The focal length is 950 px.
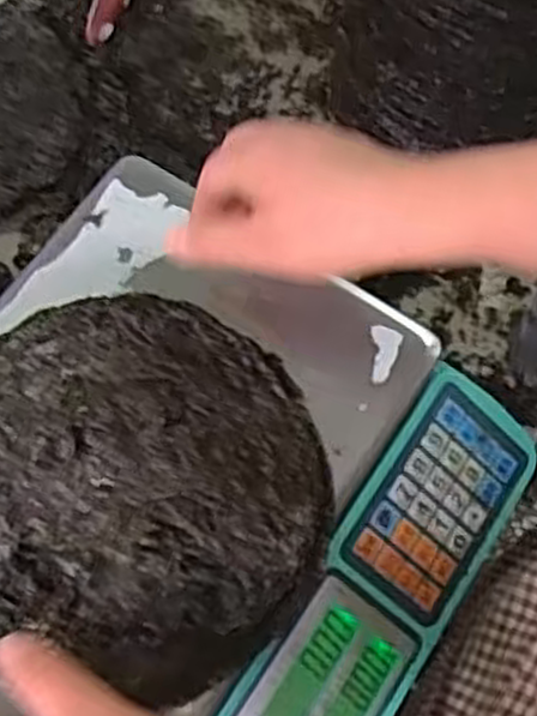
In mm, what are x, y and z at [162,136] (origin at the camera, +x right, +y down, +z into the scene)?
(-91, -189, 801)

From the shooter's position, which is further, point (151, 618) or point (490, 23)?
point (490, 23)

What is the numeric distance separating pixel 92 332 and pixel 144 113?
36.0 centimetres

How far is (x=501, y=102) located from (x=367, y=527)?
0.349 metres

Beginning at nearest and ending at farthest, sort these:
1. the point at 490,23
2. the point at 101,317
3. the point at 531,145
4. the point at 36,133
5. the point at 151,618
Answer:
the point at 531,145, the point at 151,618, the point at 101,317, the point at 490,23, the point at 36,133

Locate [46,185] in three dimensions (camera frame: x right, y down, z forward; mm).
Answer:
(-183, -143, 783)

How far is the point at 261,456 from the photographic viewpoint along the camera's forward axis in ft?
1.624

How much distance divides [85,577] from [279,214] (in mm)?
199

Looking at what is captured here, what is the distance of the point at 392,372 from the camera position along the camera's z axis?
538 millimetres

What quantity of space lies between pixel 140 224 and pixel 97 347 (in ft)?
0.327

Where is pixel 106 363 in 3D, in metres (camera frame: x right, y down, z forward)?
(-0.084, 0.003, 0.502)

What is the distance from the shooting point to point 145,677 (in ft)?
1.532

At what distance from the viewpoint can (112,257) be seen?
566 millimetres

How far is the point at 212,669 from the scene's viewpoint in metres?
0.473

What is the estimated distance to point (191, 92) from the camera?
82.1 cm

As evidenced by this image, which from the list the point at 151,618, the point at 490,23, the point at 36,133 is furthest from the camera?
the point at 36,133

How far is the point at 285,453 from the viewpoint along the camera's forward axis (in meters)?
0.497

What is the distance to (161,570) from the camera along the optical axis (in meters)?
0.471

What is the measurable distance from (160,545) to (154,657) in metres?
0.051

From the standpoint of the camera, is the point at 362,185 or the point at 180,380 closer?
the point at 362,185

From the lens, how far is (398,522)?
1.793 feet

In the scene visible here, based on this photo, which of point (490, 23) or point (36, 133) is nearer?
point (490, 23)

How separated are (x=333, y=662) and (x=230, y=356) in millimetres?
177
